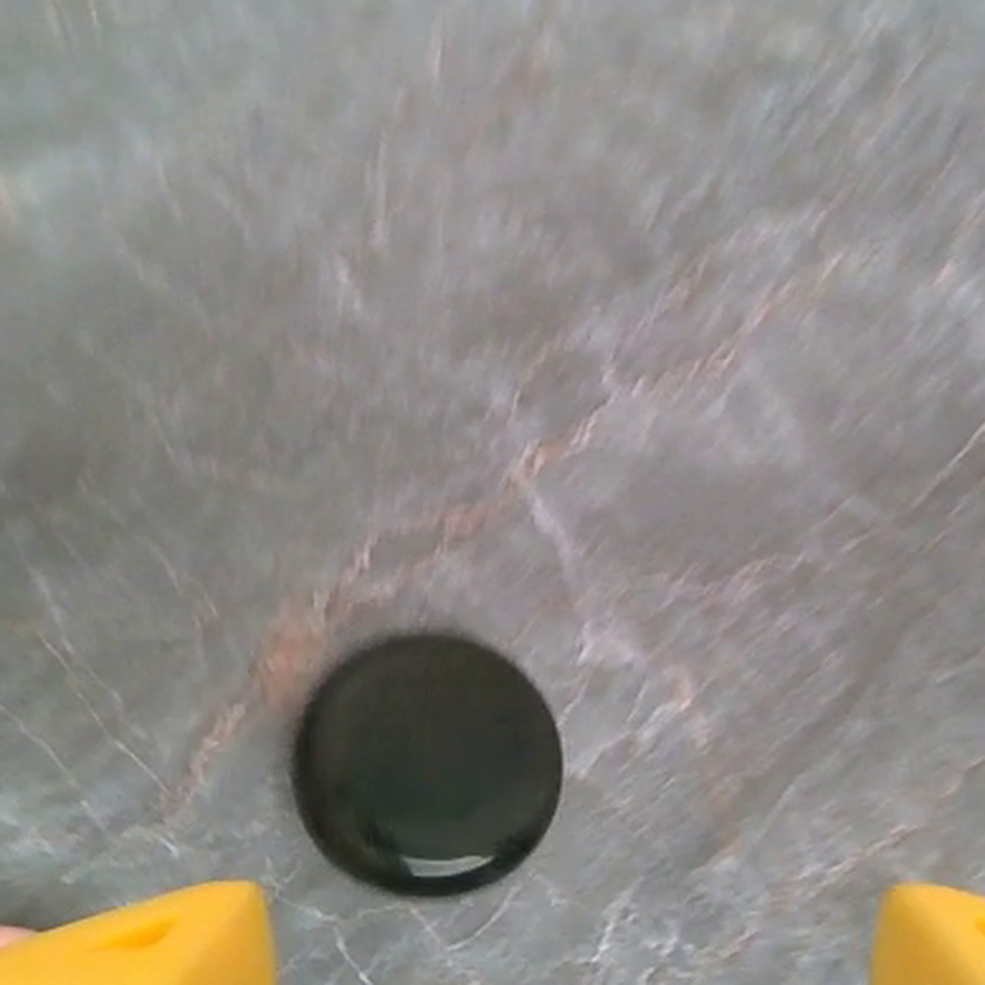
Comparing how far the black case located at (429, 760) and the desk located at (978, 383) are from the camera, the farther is the desk.
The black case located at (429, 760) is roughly 4.9 centimetres across.
